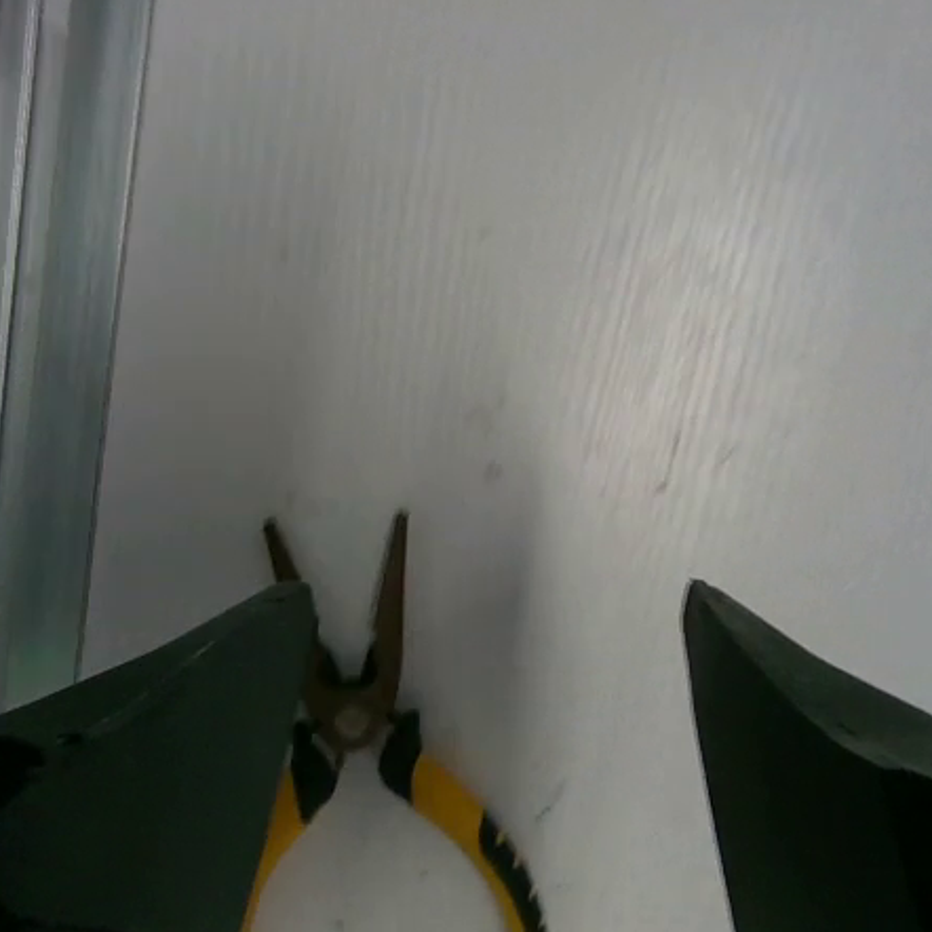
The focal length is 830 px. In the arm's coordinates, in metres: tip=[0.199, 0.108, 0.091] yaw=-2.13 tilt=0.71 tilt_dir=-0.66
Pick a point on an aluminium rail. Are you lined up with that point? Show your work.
Aluminium rail: at (24, 311)
Where the gripper would land if lowered vertically: (483, 513)
Offset right in the picture ≈ -0.120 m
Offset up in the picture ≈ 0.055 m
Picture right, in the arm's axes = (cos(yaw), sin(yaw)) = (cos(-2.13), sin(-2.13)) = (-0.531, -0.848)
Picture up, in the arm's axes = (-sin(yaw), cos(yaw)) = (0.848, -0.531)
Move = offset right · picture right + offset up · picture up = -0.120 · (-0.531, -0.848) + 0.055 · (0.848, -0.531) = (0.110, 0.073) m
New position = tip + move = (0.199, 0.108) + (0.110, 0.073) = (0.309, 0.181) m
Distance to move = √(0.110² + 0.073²) = 0.132 m
Lined up (within 0.02 m)? 0.132 ≥ 0.02, so no
